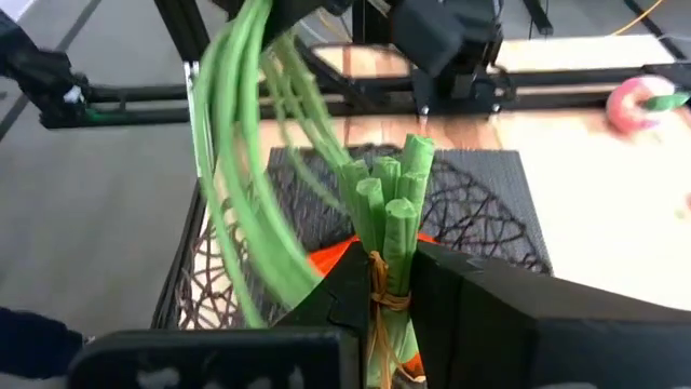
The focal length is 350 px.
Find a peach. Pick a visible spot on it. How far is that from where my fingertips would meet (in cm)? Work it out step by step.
Where the fingertips would meet: pixel (385, 253), depth ≈ 10.9 cm
Peach: pixel (632, 119), depth ≈ 48.6 cm
Ahead = object depth - fingertip depth = 48.6 - 10.9 = 37.7 cm
Right of the fingertips ≈ 38.4 cm
Down from the fingertips ≈ -12.4 cm
Straight-line distance = √(ahead² + right² + down²) = √(37.7² + 38.4² + (-12.4)²) = 55.2 cm
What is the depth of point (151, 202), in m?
1.457
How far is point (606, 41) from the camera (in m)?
0.639
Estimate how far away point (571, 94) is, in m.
0.548
